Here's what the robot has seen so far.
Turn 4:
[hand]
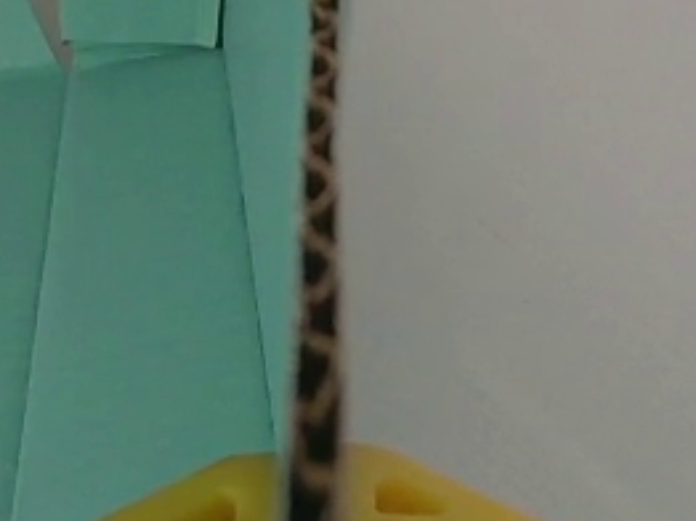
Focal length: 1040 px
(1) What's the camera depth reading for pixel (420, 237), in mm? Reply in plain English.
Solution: Along the camera's viewing axis, pixel (420, 237) is 236 millimeters out.
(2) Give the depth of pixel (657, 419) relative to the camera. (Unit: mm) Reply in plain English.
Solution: The camera is separated from pixel (657, 419) by 218 millimeters.
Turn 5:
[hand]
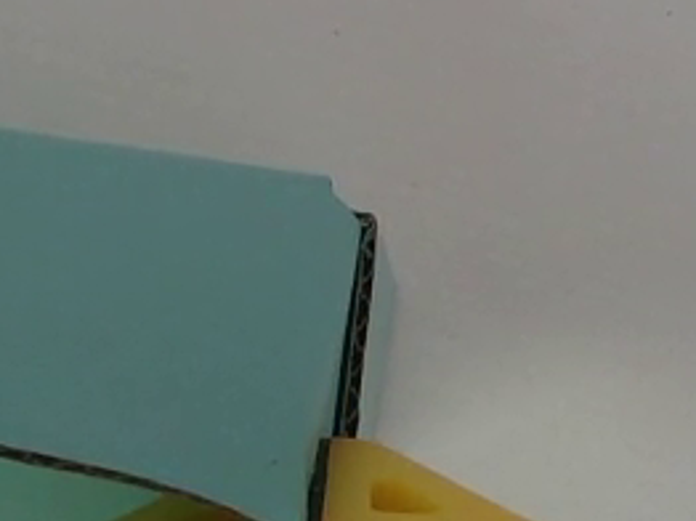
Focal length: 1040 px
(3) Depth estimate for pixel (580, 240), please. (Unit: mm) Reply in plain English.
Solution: The camera is separated from pixel (580, 240) by 202 millimeters.
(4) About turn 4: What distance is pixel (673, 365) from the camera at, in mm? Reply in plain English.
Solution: Looking through the camera, pixel (673, 365) is about 221 millimeters away.
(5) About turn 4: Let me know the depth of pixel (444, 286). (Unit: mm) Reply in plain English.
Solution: Pixel (444, 286) lies at roughly 231 millimeters from the camera.
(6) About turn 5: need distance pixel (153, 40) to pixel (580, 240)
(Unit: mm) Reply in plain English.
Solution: As the crow flies, pixel (153, 40) to pixel (580, 240) is 94 millimeters.
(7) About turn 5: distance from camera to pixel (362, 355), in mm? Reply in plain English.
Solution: From the lens, pixel (362, 355) is about 198 millimeters away.
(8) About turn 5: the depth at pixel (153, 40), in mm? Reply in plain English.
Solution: The camera is separated from pixel (153, 40) by 209 millimeters.
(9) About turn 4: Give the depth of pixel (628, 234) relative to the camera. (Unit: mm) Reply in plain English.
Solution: In camera coordinates, pixel (628, 234) has a depth of 232 millimeters.
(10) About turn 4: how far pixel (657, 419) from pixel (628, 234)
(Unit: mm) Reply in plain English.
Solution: The distance of pixel (657, 419) from pixel (628, 234) is about 40 millimeters.
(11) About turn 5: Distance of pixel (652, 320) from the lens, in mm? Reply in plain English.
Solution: Pixel (652, 320) lies at roughly 200 millimeters from the camera.
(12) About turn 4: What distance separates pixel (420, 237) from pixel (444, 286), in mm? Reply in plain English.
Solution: Between pixel (420, 237) and pixel (444, 286), the distance is 12 millimeters.
